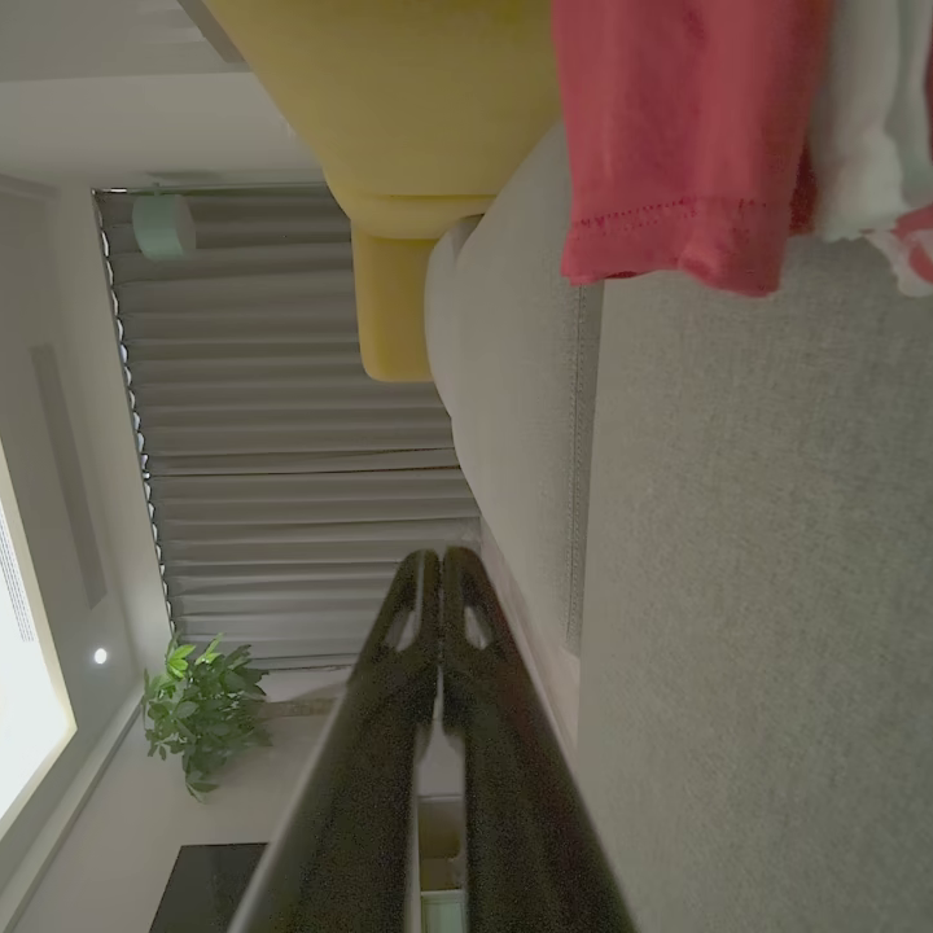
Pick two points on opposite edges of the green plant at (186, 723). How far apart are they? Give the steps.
Actual size ≈ 71.2 cm
Edge pixels: (149, 755), (253, 668)
Apparent size = sqrt((253 - 149)^2 + (755 - 668)^2) = 136 px
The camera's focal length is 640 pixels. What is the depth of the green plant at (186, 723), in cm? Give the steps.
Distance from the camera = focal length * actual size / apparent size = 640 * 71.2 / 136 = 335.1 cm
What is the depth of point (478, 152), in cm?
96.4
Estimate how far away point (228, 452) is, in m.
3.84
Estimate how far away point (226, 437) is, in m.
3.81
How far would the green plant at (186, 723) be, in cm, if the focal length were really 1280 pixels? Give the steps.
Distance from the camera = focal length * actual size / apparent size = 1280 * 71.2 / 136 = 670.1 cm
